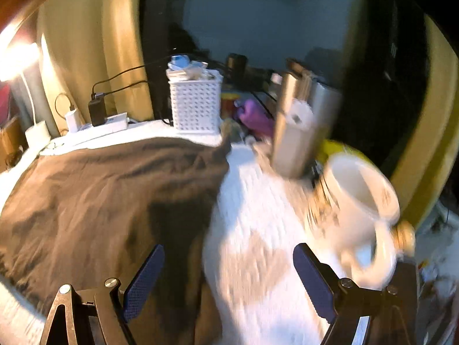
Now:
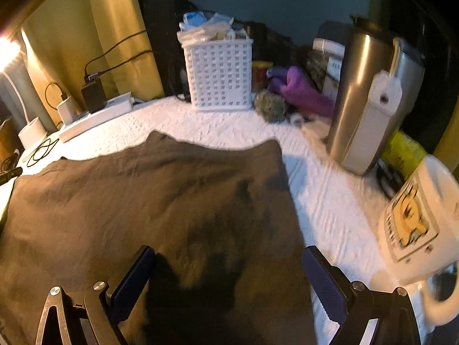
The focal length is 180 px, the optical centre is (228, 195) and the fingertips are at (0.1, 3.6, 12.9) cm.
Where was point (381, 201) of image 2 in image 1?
[309, 196]
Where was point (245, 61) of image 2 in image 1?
[213, 96]
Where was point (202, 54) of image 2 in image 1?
[182, 90]
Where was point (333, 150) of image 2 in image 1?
[272, 161]
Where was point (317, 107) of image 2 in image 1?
[266, 130]
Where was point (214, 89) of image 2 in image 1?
[191, 117]
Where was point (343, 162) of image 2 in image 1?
[278, 169]
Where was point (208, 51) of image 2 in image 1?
[187, 88]
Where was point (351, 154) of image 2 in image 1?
[281, 162]
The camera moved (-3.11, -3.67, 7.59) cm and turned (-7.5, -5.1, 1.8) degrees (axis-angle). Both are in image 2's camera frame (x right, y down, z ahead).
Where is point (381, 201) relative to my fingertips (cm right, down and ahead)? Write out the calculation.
Same point in image 1: (309, 196)
Lens distortion: too large to triangulate
Estimated depth ≈ 14.6 cm
Right of the camera ≈ 16.9 cm
Down from the camera ≈ 0.7 cm
Offset = (right, down, depth) - fingertips = (16.9, 0.7, 14.6) - (0.1, 3.6, 12.9) = (16.8, -2.9, 1.7) cm
Between the fingers? no
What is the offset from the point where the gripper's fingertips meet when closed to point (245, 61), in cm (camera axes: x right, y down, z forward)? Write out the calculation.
Same point in image 1: (213, 96)
Lens distortion: too large to triangulate
Estimated depth ≈ 19.6 cm
Right of the camera ≈ 2.3 cm
Down from the camera ≈ -18.3 cm
Offset = (right, down, depth) - fingertips = (2.3, -18.3, 19.6) - (0.1, 3.6, 12.9) = (2.2, -21.9, 6.7) cm
Between the fingers? no
